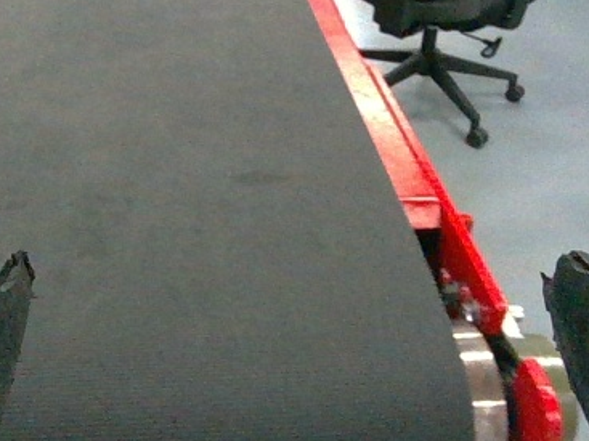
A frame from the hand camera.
**Question:** Report the distance the red edge rail near (426,199) lies ahead of the fingertips along the gripper's heading.
**Answer:** 313 millimeters

**Question:** how far left-right is the red edge rail near (426,199) relative to the hand
**Answer:** 133 millimeters right

